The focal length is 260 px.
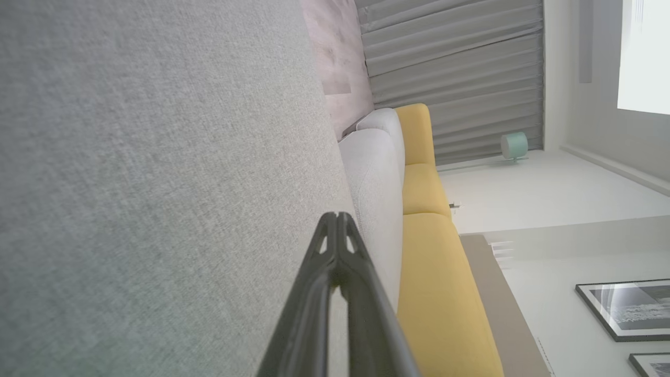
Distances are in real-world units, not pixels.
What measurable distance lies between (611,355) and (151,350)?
74.66 inches

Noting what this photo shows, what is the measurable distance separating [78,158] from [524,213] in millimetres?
2496

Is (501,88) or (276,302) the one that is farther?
(501,88)

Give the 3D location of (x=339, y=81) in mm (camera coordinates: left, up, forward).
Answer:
(-40, 886, 1906)

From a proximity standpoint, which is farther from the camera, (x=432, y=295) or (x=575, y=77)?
(x=575, y=77)

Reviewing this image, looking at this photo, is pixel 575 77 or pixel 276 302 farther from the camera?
pixel 575 77

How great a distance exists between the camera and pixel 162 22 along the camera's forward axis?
0.126 metres

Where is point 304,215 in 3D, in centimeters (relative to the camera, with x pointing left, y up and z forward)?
(2.7, -1.5, 23.5)

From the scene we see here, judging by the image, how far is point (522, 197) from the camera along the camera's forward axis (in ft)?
7.372

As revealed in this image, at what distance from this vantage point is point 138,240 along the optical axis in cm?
10.5

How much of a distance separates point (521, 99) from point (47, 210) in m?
4.013

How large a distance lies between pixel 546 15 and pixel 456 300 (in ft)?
11.069

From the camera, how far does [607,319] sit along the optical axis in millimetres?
1300

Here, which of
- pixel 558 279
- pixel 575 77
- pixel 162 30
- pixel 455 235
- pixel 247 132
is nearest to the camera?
pixel 162 30

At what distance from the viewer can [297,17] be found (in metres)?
0.312

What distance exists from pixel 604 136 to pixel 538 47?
1.235 m

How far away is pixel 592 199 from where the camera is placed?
194.1 cm

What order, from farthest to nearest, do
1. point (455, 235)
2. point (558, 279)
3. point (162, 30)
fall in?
point (558, 279) > point (455, 235) > point (162, 30)

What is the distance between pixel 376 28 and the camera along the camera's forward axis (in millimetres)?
3158

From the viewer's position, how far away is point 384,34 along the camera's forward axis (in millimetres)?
3167

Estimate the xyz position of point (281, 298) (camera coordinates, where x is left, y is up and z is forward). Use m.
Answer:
(0.039, -0.072, 0.188)

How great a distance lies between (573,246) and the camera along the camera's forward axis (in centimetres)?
175.9

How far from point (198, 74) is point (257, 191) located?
78 mm
